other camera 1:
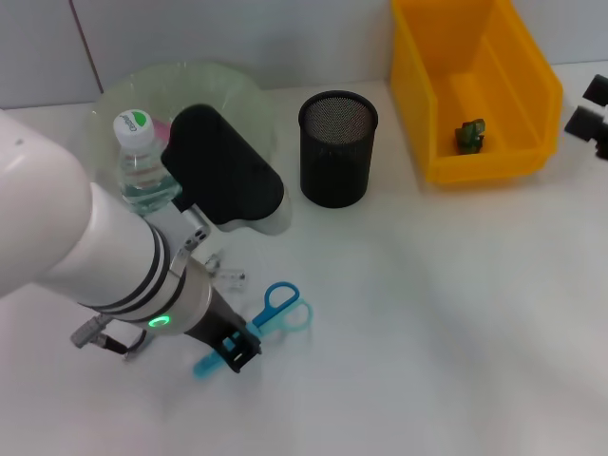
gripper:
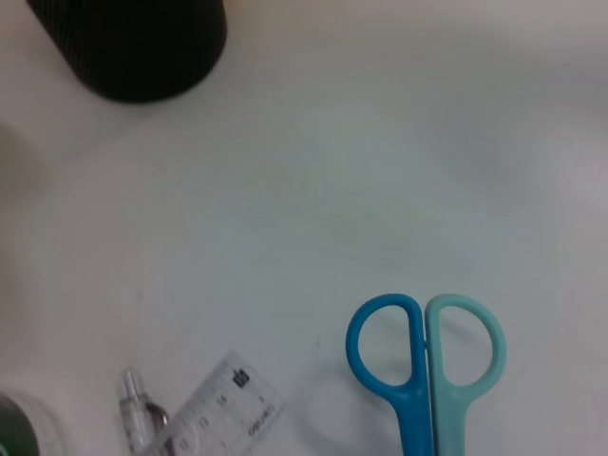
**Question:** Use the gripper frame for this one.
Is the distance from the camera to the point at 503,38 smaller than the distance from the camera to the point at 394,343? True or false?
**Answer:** false

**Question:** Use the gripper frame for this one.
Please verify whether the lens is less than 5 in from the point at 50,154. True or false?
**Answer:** false

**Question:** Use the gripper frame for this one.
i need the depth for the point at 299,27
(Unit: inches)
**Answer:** 10.9

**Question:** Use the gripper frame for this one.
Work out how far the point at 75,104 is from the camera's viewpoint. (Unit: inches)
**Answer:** 10.6

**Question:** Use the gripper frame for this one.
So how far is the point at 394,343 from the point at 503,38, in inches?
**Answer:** 5.9

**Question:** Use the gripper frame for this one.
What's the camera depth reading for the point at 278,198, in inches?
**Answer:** 9.9

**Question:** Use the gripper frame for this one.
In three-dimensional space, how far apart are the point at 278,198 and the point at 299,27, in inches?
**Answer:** 3.4

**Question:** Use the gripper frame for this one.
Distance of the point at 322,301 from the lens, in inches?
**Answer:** 9.3

